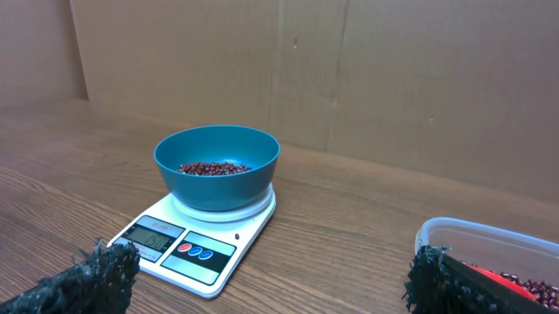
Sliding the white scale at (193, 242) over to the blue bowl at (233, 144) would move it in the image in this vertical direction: up.
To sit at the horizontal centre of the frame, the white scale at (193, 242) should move right.
